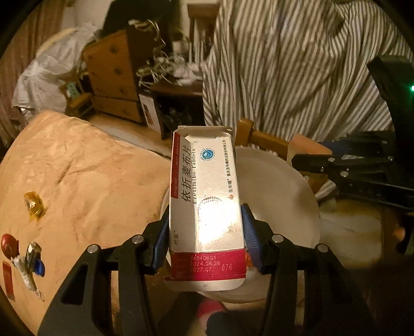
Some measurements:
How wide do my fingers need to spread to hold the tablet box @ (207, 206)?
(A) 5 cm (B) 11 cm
(A)

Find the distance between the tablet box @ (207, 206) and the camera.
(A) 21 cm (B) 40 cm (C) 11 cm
(C)

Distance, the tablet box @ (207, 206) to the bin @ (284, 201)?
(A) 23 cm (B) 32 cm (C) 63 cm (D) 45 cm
(A)

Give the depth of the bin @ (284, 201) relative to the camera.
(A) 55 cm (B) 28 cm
(B)

